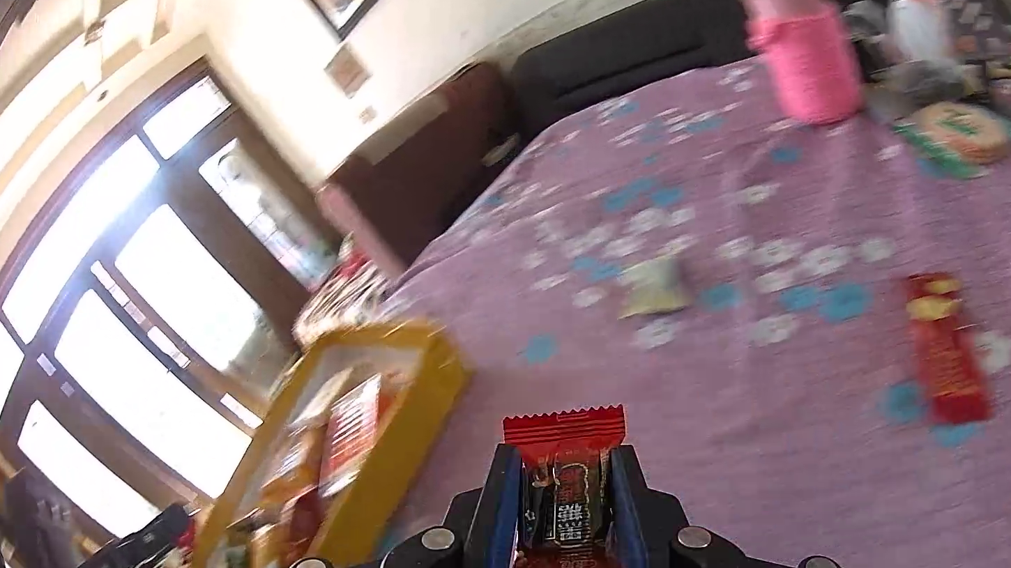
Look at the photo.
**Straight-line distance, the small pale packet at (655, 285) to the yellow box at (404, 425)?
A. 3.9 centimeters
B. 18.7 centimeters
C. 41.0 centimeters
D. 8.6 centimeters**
B

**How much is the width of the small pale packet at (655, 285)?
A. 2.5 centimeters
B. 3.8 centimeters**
B

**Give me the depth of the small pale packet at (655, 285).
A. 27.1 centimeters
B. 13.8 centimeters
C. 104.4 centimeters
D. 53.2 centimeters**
A

